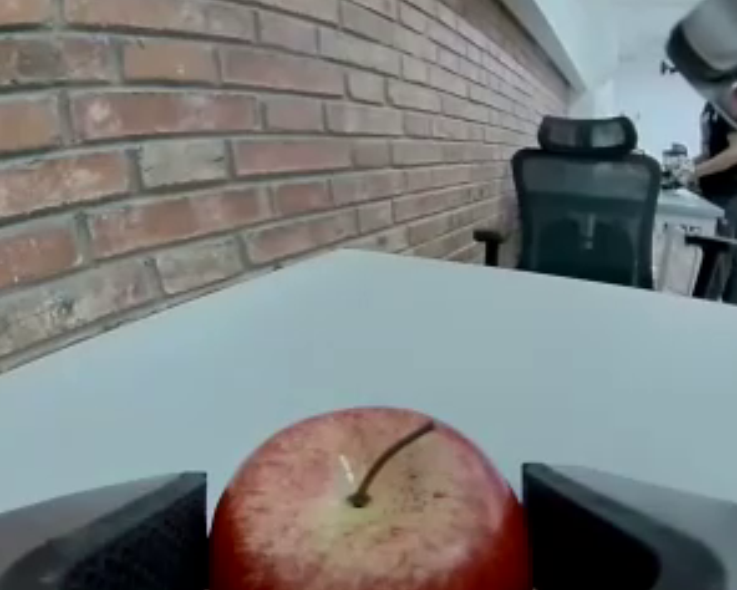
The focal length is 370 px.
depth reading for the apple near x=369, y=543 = 7.0 cm
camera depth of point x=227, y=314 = 37.8 cm
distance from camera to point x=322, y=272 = 49.7 cm
